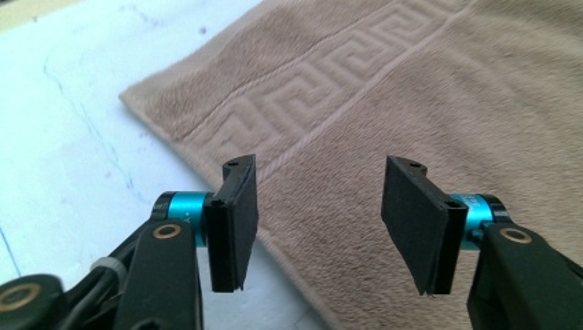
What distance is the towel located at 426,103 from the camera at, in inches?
6.5 inches.
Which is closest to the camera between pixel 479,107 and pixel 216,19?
Pixel 479,107.
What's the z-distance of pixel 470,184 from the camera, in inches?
5.5 inches.
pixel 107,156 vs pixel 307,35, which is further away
Pixel 307,35.
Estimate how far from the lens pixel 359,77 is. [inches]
6.9 inches.
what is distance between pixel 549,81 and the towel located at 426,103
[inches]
3.0 inches.
